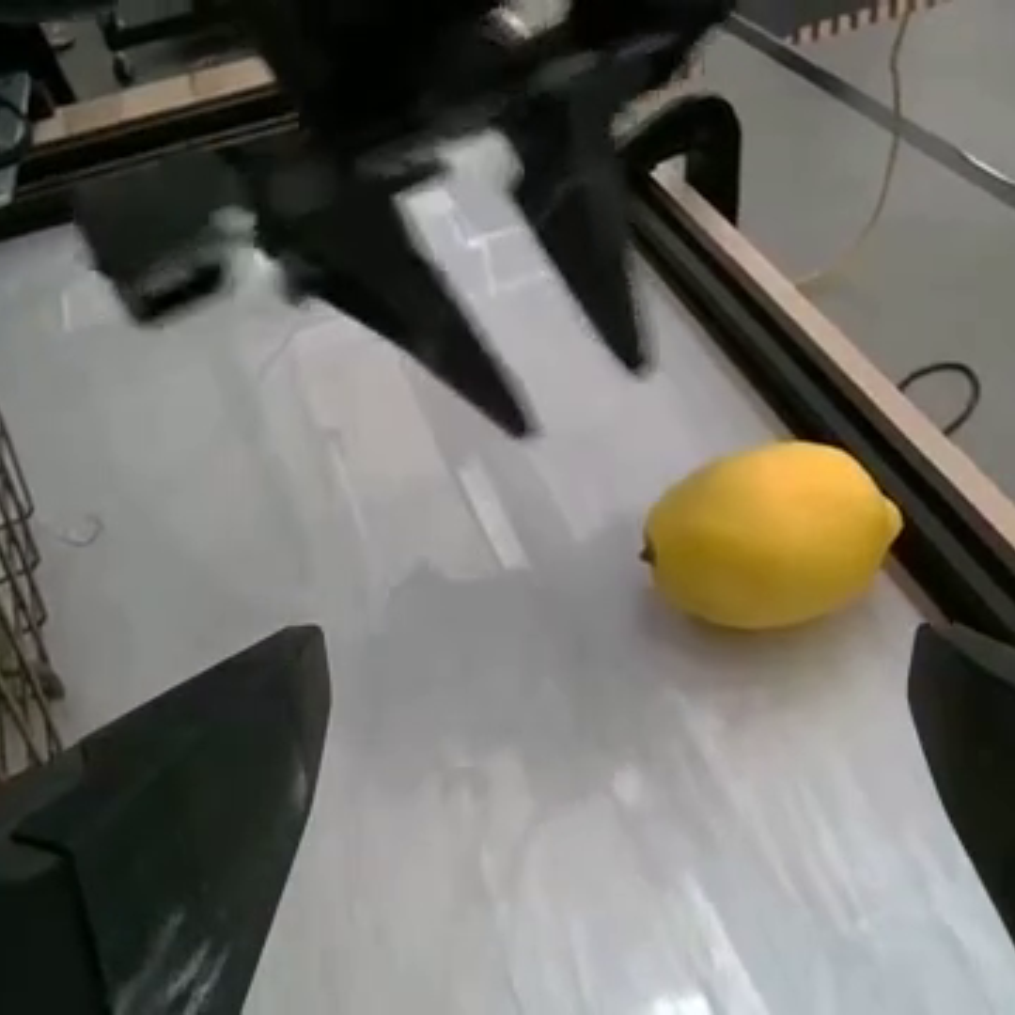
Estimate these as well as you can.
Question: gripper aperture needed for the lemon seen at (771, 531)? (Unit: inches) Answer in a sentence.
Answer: The real width of the lemon seen at (771, 531) is roughly 2.6 inches.

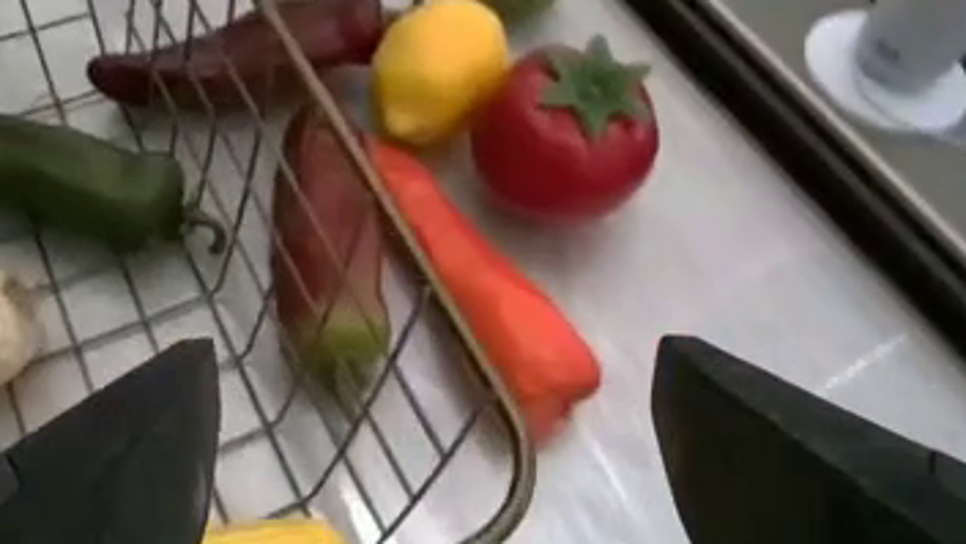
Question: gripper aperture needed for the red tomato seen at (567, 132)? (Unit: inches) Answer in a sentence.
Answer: The real width of the red tomato seen at (567, 132) is roughly 2.6 inches.

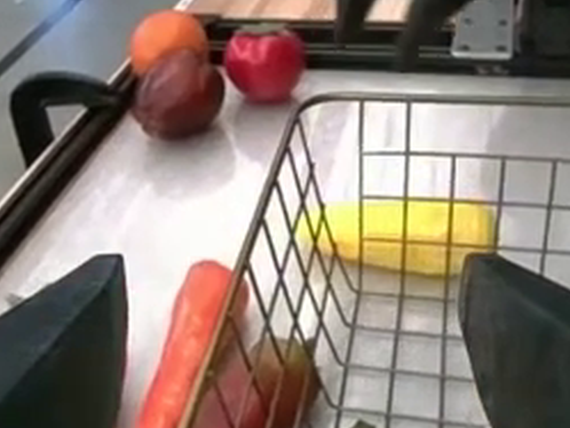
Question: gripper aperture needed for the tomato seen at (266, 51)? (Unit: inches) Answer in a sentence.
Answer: The real width of the tomato seen at (266, 51) is roughly 2.6 inches.

